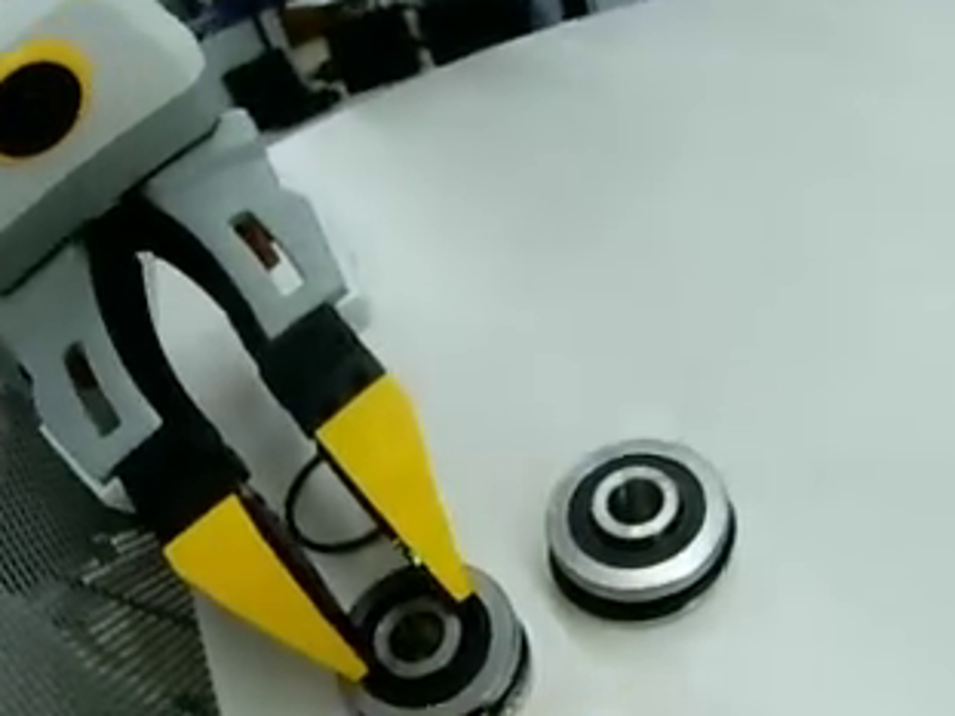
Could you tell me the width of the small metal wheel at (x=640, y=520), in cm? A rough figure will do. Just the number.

4

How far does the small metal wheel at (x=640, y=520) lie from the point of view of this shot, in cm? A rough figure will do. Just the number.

14

